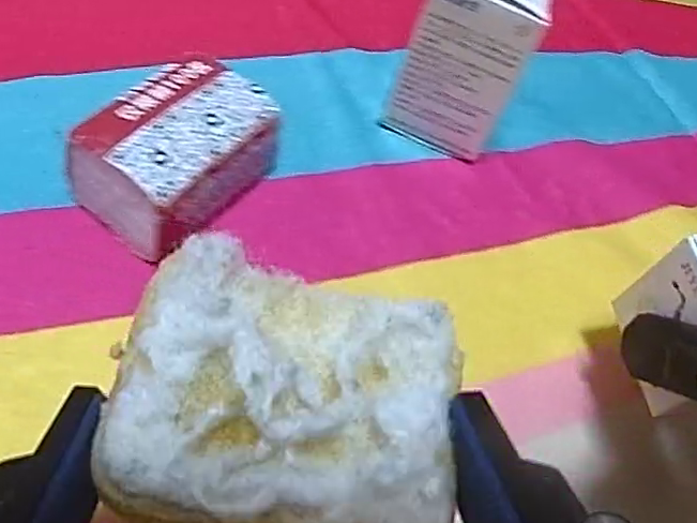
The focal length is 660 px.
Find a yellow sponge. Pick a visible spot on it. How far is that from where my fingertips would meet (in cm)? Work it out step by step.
Where the fingertips would meet: pixel (277, 408), depth ≈ 13.1 cm
Yellow sponge: pixel (282, 417), depth ≈ 10.3 cm
Ahead = object depth − fingertip depth = 10.3 − 13.1 = -2.8 cm
Right of the fingertips ≈ 0.1 cm
Down from the fingertips ≈ -0.6 cm
Distance = √(ahead² + right² + down²) = √((-2.8)² + 0.1² + (-0.6)²) = 2.9 cm
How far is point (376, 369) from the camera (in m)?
0.112
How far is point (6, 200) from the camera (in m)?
0.188
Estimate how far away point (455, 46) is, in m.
0.202
